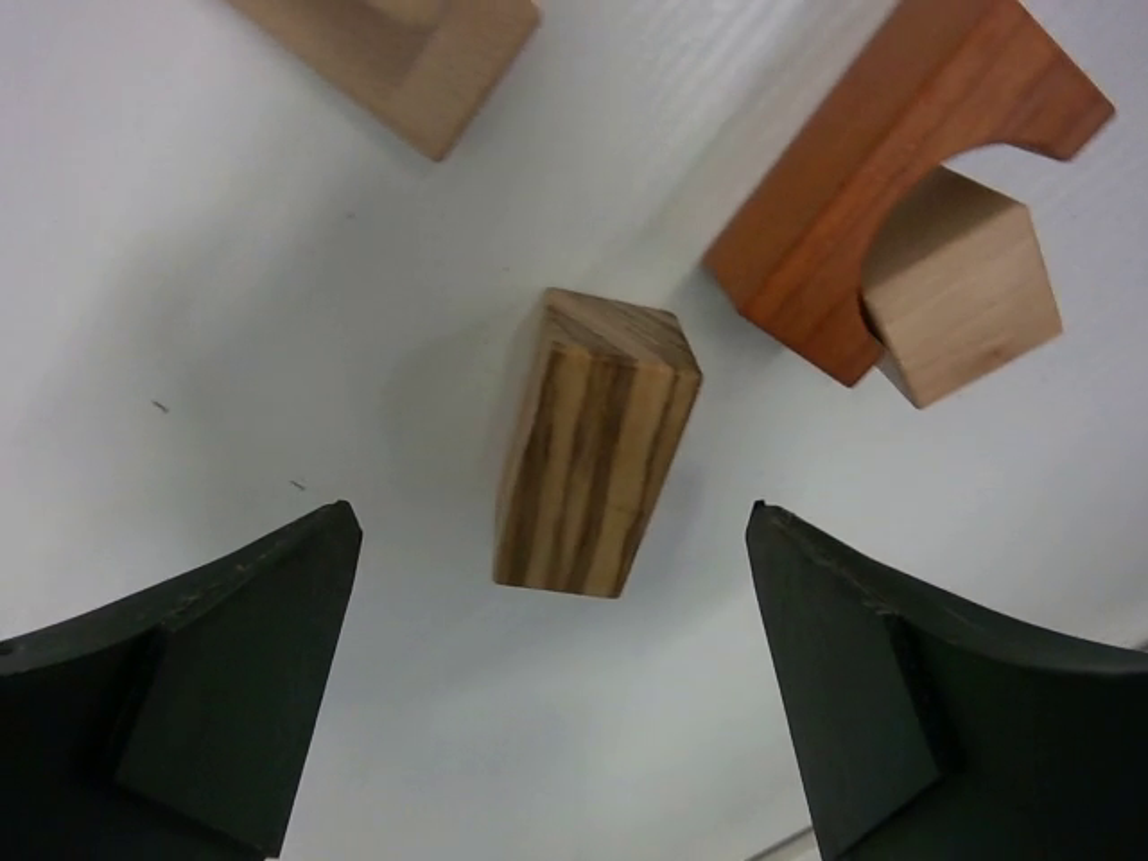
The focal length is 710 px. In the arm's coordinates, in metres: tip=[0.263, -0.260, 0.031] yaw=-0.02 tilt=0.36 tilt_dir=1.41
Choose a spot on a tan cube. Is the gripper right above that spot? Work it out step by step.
Tan cube: pixel (960, 289)
Spot straight below the gripper: (548, 518)
Error right in the image: about 0.075 m
Error up in the image: about 0.050 m
Image right, in the arm's axes = (cos(yaw), sin(yaw)) = (cos(-0.02), sin(-0.02)) = (1.000, -0.020)
Image up, in the arm's axes = (-sin(yaw), cos(yaw)) = (0.020, 1.000)
Move = error right * image right + error up * image up = 0.075 * (1.000, -0.020) + 0.050 * (0.020, 1.000) = (0.076, 0.049) m
New position = tip + move = (0.263, -0.260) + (0.076, 0.049) = (0.339, -0.211) m
Length of the move = sqrt(0.076^2 + 0.049^2) = 0.090 m
Lined up (within 0.02 m)? 0.090 >= 0.02, so no
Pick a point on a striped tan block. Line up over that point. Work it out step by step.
Striped tan block: pixel (596, 443)
Spot straight below the gripper: (548, 518)
Error right in the image: about 0.010 m
Error up in the image: about 0.019 m
Image right, in the arm's axes = (cos(yaw), sin(yaw)) = (cos(-0.02), sin(-0.02)) = (1.000, -0.020)
Image up, in the arm's axes = (-sin(yaw), cos(yaw)) = (0.020, 1.000)
Move = error right * image right + error up * image up = 0.010 * (1.000, -0.020) + 0.019 * (0.020, 1.000) = (0.010, 0.019) m
New position = tip + move = (0.263, -0.260) + (0.010, 0.019) = (0.273, -0.241) m
Length of the move = sqrt(0.010^2 + 0.019^2) = 0.021 m
Lined up to begin with (within 0.02 m)? 0.021 >= 0.02, so no
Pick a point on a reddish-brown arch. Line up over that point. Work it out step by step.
Reddish-brown arch: pixel (906, 180)
Spot straight below the gripper: (548, 518)
Error right in the image: about 0.061 m
Error up in the image: about 0.068 m
Image right, in the arm's axes = (cos(yaw), sin(yaw)) = (cos(-0.02), sin(-0.02)) = (1.000, -0.020)
Image up, in the arm's axes = (-sin(yaw), cos(yaw)) = (0.020, 1.000)
Move = error right * image right + error up * image up = 0.061 * (1.000, -0.020) + 0.068 * (0.020, 1.000) = (0.062, 0.067) m
New position = tip + move = (0.263, -0.260) + (0.062, 0.067) = (0.325, -0.193) m
Length of the move = sqrt(0.062^2 + 0.067^2) = 0.091 m
Lined up to begin with (within 0.02 m)? 0.091 >= 0.02, so no
